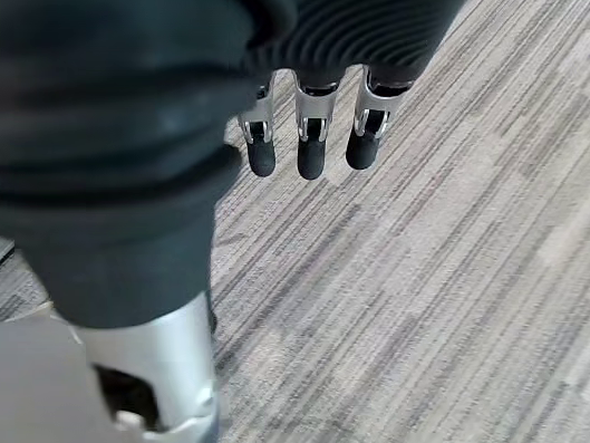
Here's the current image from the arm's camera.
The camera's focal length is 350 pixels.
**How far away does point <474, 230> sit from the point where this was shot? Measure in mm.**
552 millimetres

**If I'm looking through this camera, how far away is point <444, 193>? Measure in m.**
0.562 metres

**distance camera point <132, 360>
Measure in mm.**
61 millimetres

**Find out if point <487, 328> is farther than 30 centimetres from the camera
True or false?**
true

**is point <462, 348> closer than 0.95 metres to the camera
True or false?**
true

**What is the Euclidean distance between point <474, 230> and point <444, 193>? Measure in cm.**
7.2 centimetres

